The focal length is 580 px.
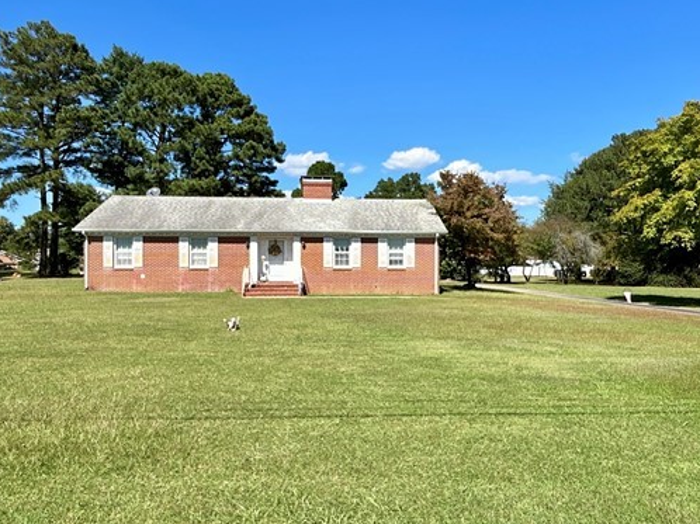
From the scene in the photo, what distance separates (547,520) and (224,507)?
2.14 m

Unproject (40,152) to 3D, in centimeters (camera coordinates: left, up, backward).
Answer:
(2244, 787, -4360)

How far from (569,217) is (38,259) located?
48595mm

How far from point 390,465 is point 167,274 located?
81.1 feet

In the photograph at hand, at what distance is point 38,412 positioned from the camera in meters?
6.22

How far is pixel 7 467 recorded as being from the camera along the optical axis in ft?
15.3

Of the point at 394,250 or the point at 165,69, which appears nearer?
the point at 394,250

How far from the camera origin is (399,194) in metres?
66.4

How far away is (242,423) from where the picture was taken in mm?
5817

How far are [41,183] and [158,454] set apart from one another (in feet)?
141

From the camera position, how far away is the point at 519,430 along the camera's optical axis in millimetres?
5587

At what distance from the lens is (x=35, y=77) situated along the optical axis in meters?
43.8

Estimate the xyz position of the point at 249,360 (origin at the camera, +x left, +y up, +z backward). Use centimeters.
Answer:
(158, -159, -929)

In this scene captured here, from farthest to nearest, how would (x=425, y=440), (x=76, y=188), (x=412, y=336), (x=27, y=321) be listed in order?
(x=76, y=188) > (x=27, y=321) > (x=412, y=336) > (x=425, y=440)

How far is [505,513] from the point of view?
12.4 ft

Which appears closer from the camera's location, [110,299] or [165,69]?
[110,299]

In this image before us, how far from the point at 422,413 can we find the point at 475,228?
2744cm

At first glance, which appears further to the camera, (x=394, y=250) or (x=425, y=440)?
(x=394, y=250)

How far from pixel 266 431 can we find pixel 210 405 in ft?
4.13

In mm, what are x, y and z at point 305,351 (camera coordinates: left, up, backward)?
(748, -1606, -10177)

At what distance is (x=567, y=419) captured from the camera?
5990 mm

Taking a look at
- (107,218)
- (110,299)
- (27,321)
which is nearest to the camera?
(27,321)

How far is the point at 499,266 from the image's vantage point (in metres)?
40.4
